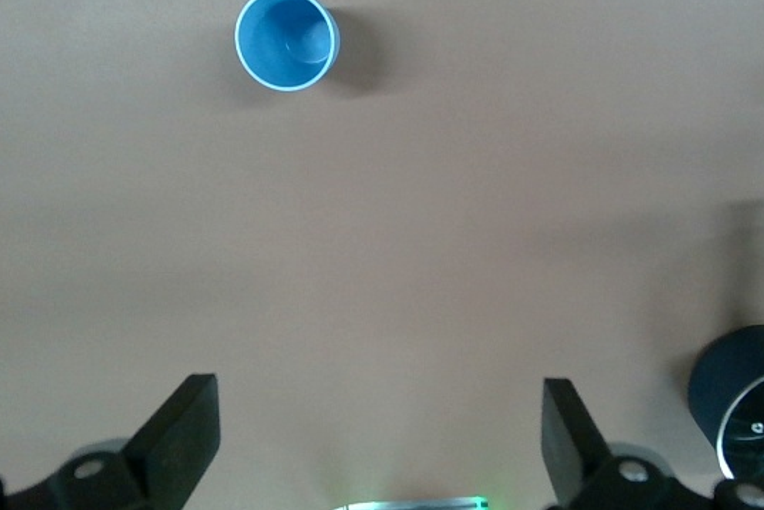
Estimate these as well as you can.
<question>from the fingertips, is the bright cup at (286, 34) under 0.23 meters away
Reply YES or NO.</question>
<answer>NO</answer>
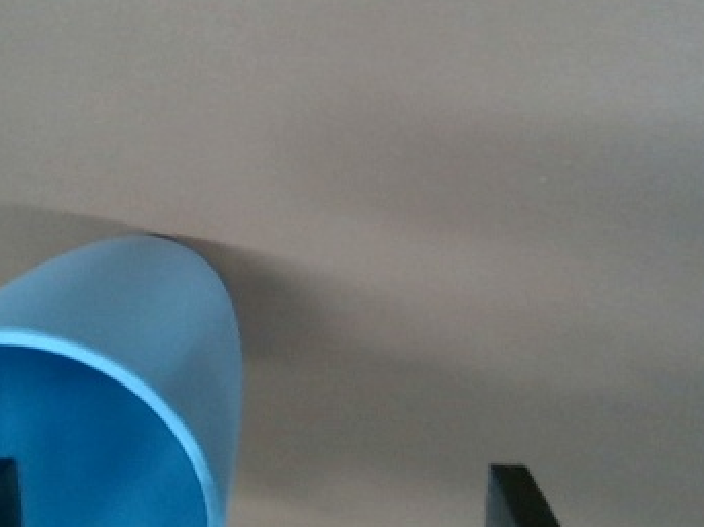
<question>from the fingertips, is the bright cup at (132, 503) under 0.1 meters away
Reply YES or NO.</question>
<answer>YES</answer>
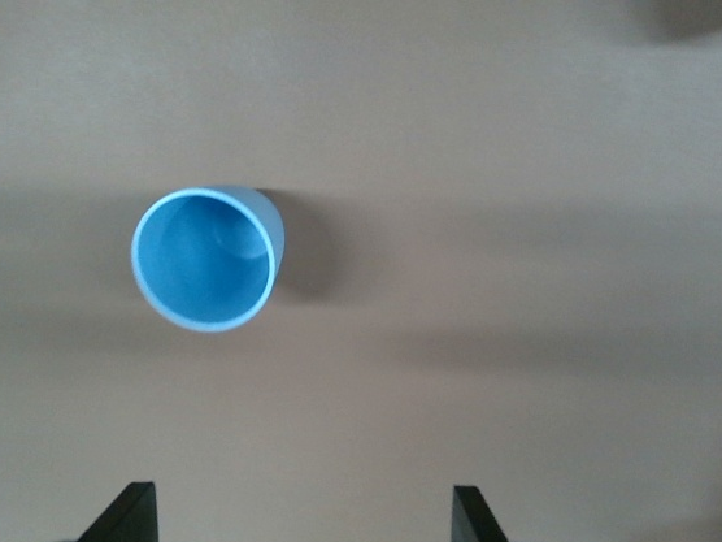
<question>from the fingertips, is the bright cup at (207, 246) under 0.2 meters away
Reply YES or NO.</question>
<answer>NO</answer>
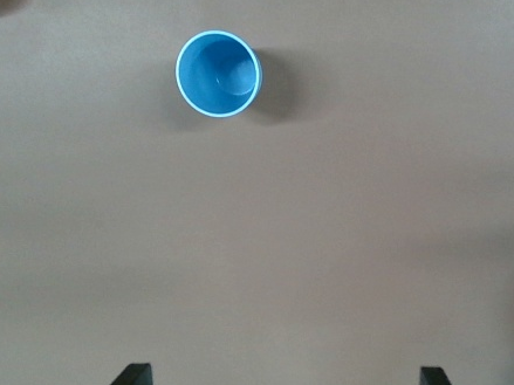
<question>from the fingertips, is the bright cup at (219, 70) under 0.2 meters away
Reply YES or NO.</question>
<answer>NO</answer>
